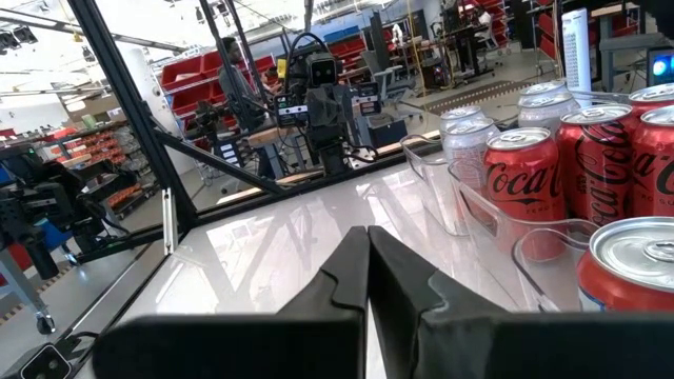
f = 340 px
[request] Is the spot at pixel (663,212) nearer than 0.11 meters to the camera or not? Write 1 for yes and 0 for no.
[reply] 0
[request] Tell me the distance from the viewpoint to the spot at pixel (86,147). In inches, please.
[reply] about 154.7 inches
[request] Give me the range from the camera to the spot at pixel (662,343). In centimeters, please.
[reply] about 3.5 centimeters
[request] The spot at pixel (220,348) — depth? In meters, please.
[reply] about 0.035 meters
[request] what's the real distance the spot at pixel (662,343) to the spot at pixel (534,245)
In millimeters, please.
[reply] about 340 millimeters
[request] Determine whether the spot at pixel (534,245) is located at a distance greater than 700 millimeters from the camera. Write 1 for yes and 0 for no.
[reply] 0
